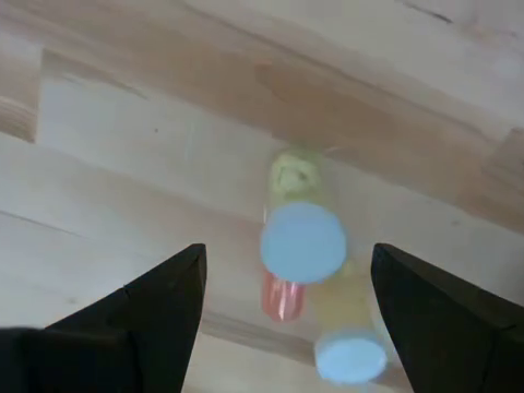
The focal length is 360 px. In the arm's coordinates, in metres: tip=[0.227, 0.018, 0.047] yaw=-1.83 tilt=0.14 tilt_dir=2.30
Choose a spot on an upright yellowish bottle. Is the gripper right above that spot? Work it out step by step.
Upright yellowish bottle: pixel (304, 236)
Where the gripper would land: (291, 256)
Error right in the picture ≈ 0.003 m
Error up in the picture ≈ 0.007 m
Picture right, in the arm's axes = (cos(yaw), sin(yaw)) = (cos(-1.83), sin(-1.83)) = (-0.256, -0.967)
Picture up, in the arm's axes = (-sin(yaw), cos(yaw)) = (0.967, -0.256)
Move = error right × picture right + error up × picture up = 0.003 × (-0.256, -0.967) + 0.007 × (0.967, -0.256) = (0.006, -0.005) m
Goal = tip + move = (0.227, 0.018) + (0.006, -0.005) = (0.233, 0.013) m
Distance to move = √(0.006² + (-0.005)²) = 0.008 m
Lined up (within 0.02 m)? 0.008 < 0.02, so yes
